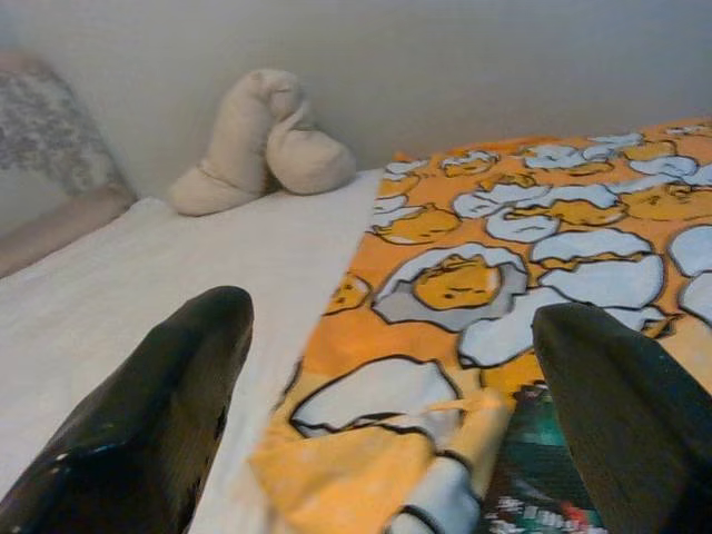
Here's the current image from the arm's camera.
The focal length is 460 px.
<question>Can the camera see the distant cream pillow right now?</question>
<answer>yes</answer>
